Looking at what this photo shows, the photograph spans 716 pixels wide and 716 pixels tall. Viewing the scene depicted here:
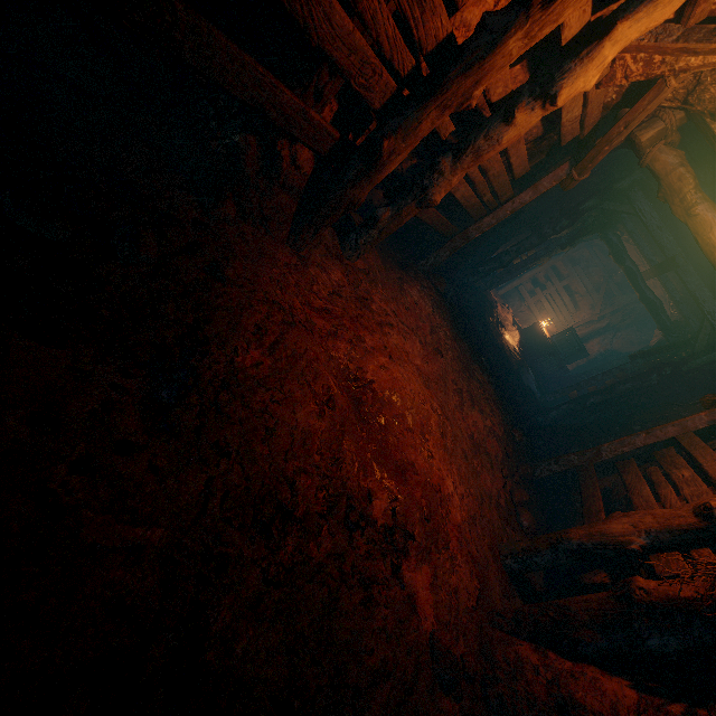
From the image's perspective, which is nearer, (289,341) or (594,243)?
(289,341)

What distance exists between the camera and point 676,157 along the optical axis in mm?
5039

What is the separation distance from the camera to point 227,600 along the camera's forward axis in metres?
1.67

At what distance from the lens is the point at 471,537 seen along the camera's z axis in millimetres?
3664

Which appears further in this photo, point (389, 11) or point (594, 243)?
point (594, 243)

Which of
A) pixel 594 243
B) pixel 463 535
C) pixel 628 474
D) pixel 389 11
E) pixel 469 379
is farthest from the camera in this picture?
pixel 594 243

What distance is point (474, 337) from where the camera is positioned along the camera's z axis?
328 inches

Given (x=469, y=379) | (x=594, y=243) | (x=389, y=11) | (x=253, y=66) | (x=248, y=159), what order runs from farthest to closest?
(x=594, y=243) > (x=469, y=379) > (x=248, y=159) > (x=389, y=11) > (x=253, y=66)

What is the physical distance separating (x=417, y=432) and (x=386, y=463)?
68 cm

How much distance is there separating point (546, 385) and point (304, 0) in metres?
15.0

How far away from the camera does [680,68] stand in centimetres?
377

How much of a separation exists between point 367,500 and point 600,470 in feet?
19.0

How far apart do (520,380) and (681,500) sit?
651 cm

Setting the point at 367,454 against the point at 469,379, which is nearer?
the point at 367,454

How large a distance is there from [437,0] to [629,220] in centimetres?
1027

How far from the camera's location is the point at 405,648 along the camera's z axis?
226 centimetres

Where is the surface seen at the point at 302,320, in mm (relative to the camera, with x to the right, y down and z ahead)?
(-486, -329, 3139)

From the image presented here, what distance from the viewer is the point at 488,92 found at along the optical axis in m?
3.35

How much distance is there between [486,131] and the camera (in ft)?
11.8

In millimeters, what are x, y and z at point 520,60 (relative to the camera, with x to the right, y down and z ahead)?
(1716, -3131, 3773)

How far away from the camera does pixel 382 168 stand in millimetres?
3133

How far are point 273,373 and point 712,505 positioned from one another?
151 inches

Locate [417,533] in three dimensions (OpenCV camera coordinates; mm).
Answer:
(470, 1375, 2812)
